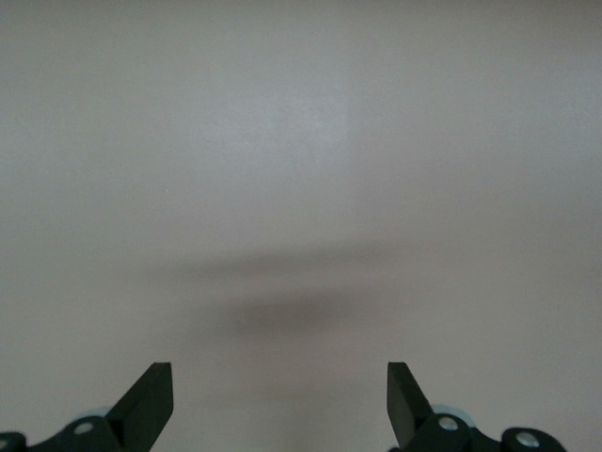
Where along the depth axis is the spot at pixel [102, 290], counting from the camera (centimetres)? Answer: 54.1 centimetres
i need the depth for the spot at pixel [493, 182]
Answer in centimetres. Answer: 55.2 centimetres
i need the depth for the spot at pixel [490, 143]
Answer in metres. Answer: 0.543 metres
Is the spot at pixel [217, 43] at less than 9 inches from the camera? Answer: no
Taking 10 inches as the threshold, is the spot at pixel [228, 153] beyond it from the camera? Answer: yes
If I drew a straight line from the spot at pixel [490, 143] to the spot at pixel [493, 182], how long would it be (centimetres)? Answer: 5.8 centimetres
